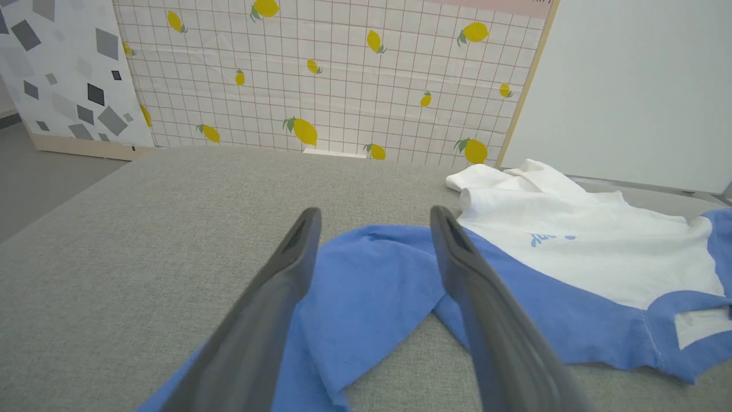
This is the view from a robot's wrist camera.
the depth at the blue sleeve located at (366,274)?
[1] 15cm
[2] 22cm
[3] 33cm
2
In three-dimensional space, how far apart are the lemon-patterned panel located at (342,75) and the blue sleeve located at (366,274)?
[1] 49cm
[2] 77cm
2
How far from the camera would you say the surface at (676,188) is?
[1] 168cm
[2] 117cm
2
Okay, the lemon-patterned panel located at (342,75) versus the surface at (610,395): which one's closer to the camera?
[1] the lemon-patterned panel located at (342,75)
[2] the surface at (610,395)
2
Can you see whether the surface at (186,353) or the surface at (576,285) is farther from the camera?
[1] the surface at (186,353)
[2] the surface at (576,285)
2
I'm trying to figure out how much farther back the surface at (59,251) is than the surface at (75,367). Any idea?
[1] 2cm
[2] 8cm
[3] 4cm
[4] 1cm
2
